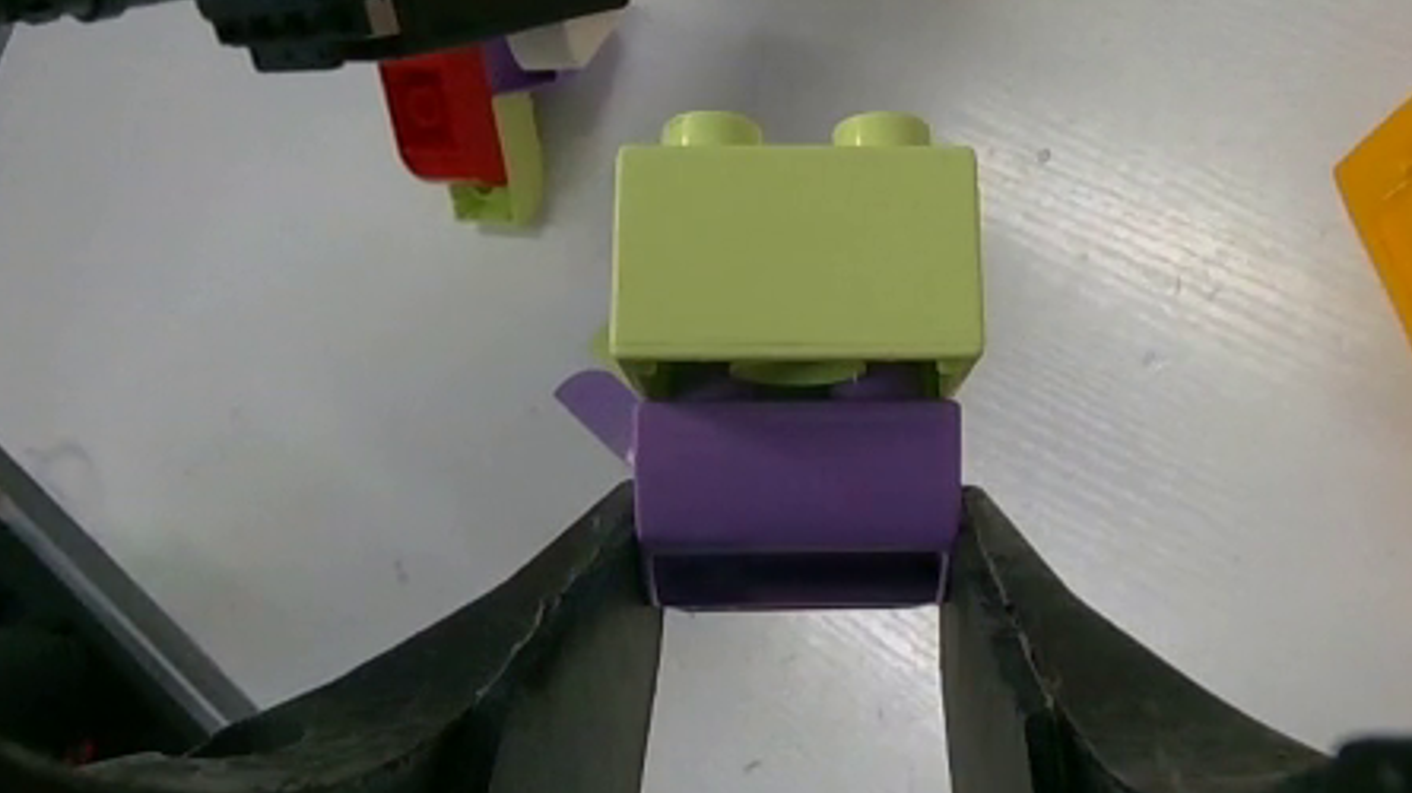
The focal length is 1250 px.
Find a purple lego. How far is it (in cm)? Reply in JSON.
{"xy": [775, 505], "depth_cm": 12.2}
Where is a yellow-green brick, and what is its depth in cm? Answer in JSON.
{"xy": [763, 255], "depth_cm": 10.7}
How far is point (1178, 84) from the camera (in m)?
0.36
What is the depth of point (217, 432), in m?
0.52
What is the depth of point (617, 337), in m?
0.10
